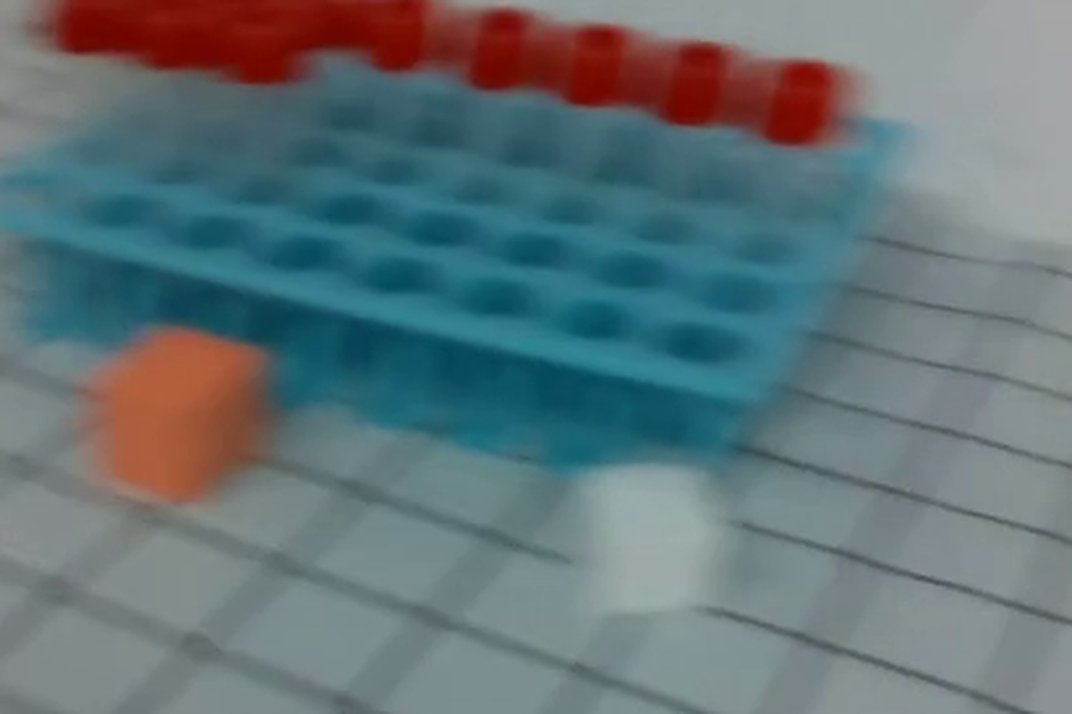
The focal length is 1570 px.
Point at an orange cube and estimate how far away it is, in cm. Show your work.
Position in the image: (184, 396)
Opposite edges: (98, 415), (268, 415)
Apparent span = 268 − 98 = 170 px
Actual span ≈ 4.7 cm
Depth = focal length × actual span ÷ apparent span = 1570 × 4.7 ÷ 170 = 43.4 cm
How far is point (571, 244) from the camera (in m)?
0.455
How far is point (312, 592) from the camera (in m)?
0.407
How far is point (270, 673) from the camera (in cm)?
38.4
